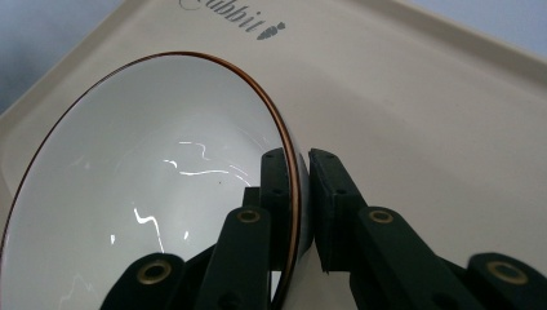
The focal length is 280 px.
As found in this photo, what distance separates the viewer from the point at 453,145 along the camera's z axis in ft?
0.42

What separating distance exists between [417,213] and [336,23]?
0.387 ft

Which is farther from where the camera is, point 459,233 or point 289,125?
point 289,125

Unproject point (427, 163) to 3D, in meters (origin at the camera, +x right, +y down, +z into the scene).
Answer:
(0.072, 0.004, 0.129)

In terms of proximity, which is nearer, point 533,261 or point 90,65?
point 533,261

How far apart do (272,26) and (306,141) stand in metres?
0.09

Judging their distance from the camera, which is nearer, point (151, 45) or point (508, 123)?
point (508, 123)

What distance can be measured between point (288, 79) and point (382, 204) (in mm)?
87

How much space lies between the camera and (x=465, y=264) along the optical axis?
112mm

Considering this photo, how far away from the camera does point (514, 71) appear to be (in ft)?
0.42

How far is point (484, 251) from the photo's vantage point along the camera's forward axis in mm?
112

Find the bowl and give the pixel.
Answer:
[154,187]

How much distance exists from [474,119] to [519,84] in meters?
0.03

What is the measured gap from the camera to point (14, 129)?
219mm

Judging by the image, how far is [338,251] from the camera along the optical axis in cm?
7.6

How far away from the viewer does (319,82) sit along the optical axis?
0.16 meters

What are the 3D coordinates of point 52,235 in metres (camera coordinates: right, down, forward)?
(-0.090, 0.033, 0.114)

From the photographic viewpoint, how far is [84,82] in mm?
216
